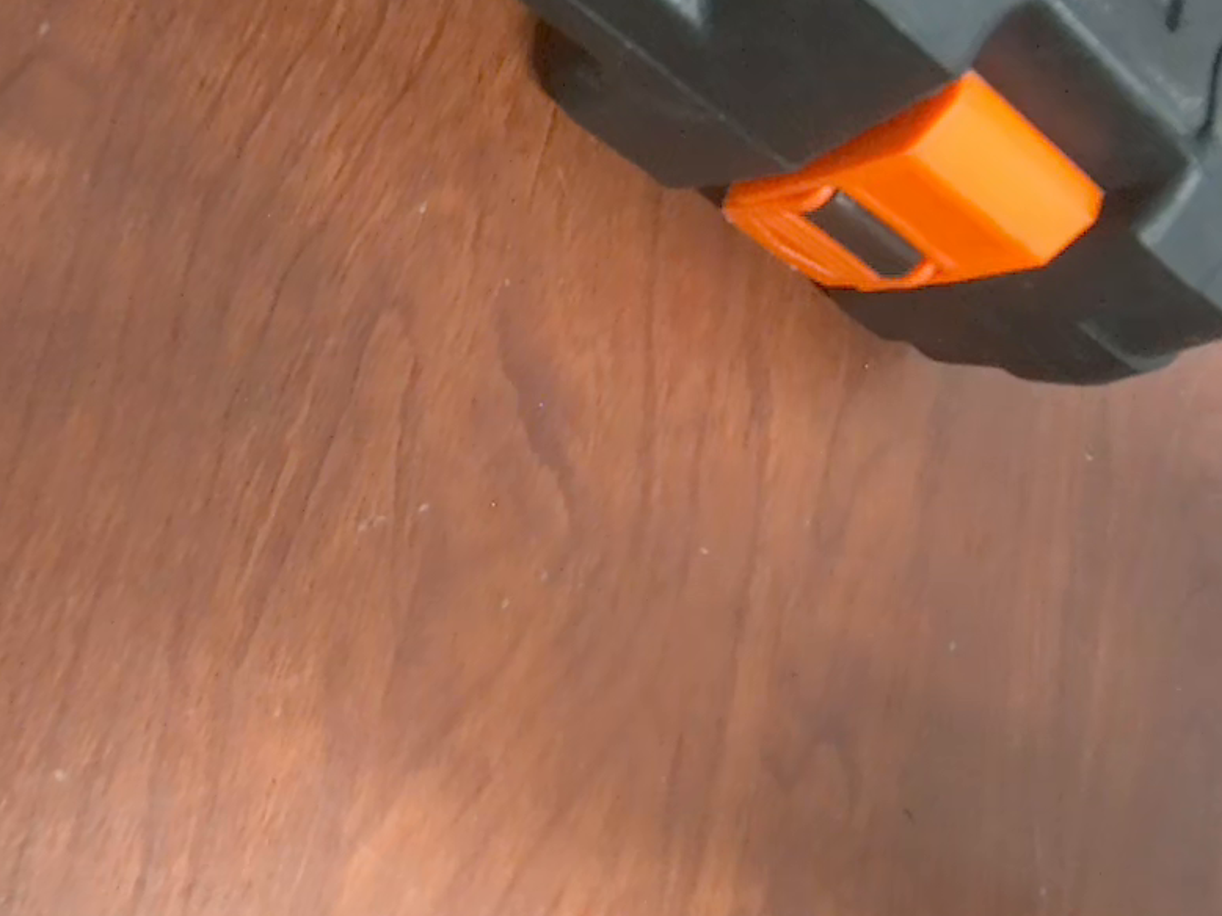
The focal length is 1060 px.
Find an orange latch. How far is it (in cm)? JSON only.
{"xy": [943, 196], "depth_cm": 16.9}
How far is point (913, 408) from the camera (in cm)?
24.2
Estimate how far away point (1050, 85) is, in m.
0.157
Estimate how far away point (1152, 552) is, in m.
0.282
